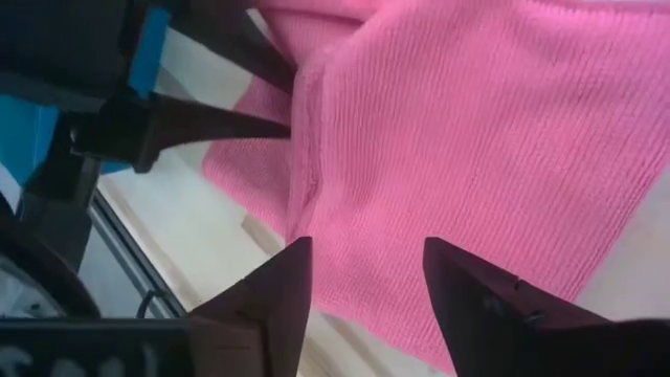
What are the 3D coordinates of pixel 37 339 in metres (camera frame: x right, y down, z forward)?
(-0.031, 0.016, 0.035)

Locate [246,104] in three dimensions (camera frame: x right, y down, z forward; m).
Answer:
(-0.053, -0.050, 0.199)

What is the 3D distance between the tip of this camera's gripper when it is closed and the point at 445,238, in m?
0.053

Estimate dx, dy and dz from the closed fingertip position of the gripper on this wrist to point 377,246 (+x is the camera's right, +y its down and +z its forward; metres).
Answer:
(0.008, 0.008, 0.050)

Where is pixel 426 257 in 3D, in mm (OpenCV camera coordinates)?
(27, 20, 103)

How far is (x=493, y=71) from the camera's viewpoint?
0.132m

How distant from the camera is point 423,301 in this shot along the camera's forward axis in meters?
0.150

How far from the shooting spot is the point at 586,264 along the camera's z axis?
125 millimetres

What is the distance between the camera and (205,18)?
125mm

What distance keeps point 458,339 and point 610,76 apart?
104 mm

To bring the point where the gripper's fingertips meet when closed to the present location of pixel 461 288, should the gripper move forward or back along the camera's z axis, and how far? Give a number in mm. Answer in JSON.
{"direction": "back", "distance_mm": 29}

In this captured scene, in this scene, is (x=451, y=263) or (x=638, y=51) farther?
(x=638, y=51)

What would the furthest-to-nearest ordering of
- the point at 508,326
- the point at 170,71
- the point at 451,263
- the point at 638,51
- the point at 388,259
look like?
1. the point at 170,71
2. the point at 388,259
3. the point at 638,51
4. the point at 451,263
5. the point at 508,326

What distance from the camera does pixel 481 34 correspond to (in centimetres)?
13.2

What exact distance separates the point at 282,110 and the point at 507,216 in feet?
0.397

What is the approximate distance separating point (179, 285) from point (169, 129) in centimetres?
17.6

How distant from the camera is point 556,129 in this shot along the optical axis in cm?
12.5

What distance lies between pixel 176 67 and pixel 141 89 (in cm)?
3.1

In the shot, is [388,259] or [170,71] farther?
[170,71]

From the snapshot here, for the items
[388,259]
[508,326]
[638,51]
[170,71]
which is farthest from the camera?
[170,71]

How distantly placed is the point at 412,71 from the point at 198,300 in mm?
216

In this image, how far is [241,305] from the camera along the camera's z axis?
6.3 cm

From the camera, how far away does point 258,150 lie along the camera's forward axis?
0.635ft

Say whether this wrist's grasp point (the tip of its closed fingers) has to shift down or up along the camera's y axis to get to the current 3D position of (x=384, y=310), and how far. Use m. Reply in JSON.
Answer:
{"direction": "down", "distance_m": 0.037}

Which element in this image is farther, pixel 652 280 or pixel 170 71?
pixel 170 71

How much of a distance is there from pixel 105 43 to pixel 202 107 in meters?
0.038

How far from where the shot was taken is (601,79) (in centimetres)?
11.6
